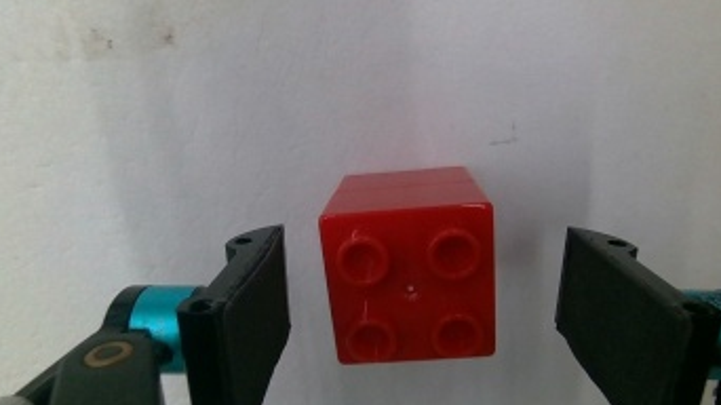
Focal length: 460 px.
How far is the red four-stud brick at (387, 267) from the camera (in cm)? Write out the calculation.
Real size: about 3.1 cm
Endpoints: (324, 273), (495, 259)
Size in pixels = sqrt((495 - 324)^2 + (273 - 259)^2) = 172 px
Distance = focal length * real size / size in pixels = 460 * 3.1 / 172 = 8.3 cm
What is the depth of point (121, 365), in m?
0.06
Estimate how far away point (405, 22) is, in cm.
11.1
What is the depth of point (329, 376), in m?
0.14
